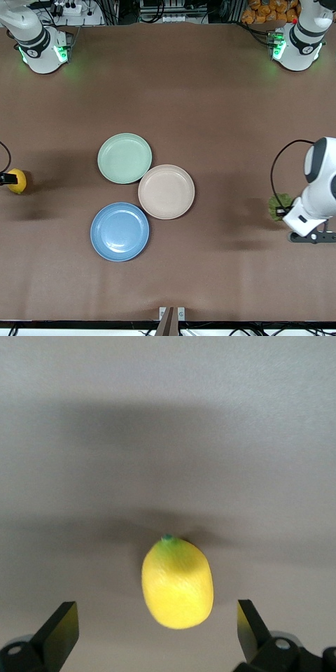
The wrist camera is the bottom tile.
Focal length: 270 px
the lemon at 178,582 est. width:
0.061 m
the lemon at 178,582 camera depth:
0.211 m
